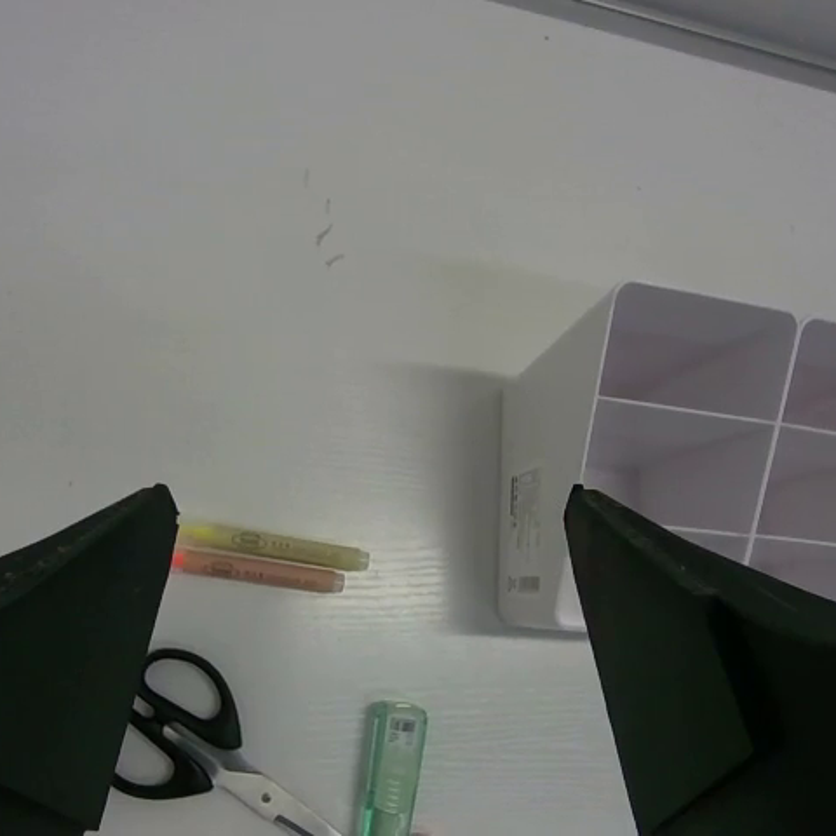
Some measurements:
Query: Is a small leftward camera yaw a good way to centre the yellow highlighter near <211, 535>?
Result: yes
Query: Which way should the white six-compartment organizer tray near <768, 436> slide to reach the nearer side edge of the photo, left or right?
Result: right
